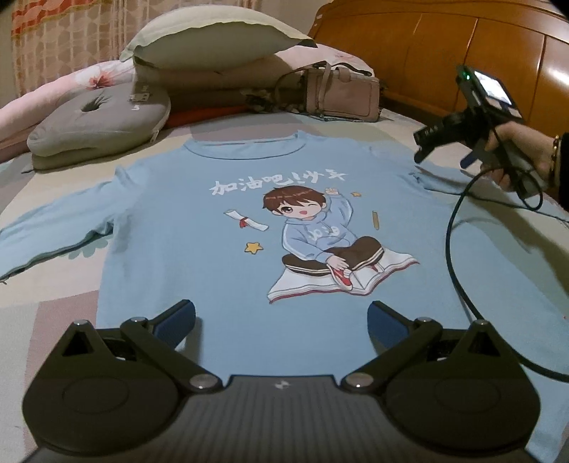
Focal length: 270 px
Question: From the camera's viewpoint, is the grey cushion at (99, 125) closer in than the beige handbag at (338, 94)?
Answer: yes

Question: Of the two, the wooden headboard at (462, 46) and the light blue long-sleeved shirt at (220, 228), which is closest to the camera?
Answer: light blue long-sleeved shirt

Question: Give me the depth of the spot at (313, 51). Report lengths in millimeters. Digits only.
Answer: 705

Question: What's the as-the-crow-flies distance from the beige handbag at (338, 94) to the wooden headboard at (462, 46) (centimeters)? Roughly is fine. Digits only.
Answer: 50

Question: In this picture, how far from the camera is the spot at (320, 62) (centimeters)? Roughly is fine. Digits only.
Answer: 59

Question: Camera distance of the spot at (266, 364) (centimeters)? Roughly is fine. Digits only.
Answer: 13

